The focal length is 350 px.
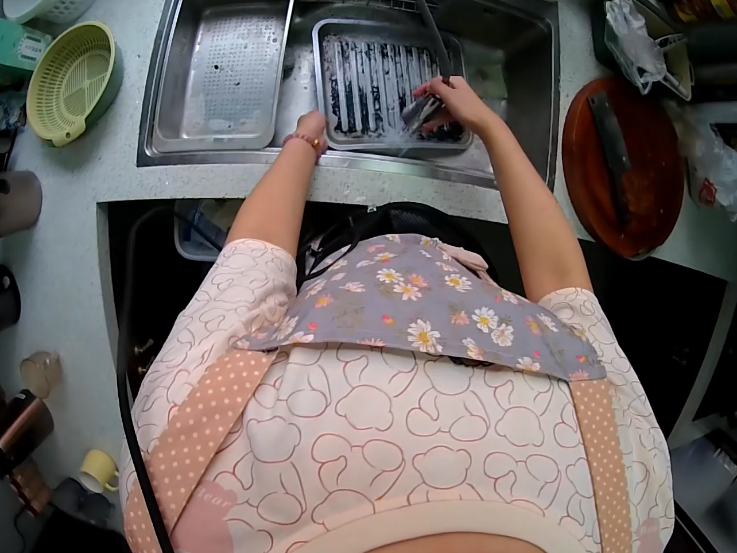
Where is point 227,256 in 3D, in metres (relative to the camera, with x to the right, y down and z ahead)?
(-0.133, -0.021, 0.314)

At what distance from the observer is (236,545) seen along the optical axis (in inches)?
4.63

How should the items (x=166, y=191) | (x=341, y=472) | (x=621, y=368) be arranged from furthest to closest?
1. (x=166, y=191)
2. (x=621, y=368)
3. (x=341, y=472)

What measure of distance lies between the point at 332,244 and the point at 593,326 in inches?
12.91

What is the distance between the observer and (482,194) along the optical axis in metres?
0.592

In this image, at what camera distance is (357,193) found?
1.895 feet

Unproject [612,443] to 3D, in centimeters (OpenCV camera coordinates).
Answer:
(15.8, 10.3, 16.7)

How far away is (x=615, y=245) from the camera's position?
2.052 ft

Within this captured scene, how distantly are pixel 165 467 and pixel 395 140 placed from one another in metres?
0.702

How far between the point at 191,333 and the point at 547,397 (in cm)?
23.8

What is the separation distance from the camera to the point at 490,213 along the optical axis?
0.605 meters

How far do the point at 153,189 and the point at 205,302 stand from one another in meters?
0.407

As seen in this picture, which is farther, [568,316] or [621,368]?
[568,316]

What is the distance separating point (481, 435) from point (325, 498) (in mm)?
91

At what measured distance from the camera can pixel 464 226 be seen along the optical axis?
0.545m

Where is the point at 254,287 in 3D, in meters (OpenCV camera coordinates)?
(-0.093, 0.008, 0.277)

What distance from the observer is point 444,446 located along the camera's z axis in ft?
0.560

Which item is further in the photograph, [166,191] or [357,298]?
[166,191]

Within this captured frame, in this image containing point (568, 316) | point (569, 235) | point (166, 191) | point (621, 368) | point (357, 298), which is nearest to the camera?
point (357, 298)

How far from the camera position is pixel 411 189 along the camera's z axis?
23.20 inches

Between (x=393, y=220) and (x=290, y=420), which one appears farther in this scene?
(x=393, y=220)

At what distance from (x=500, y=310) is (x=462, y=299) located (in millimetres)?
27

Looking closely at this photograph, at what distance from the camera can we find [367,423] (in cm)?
17.3
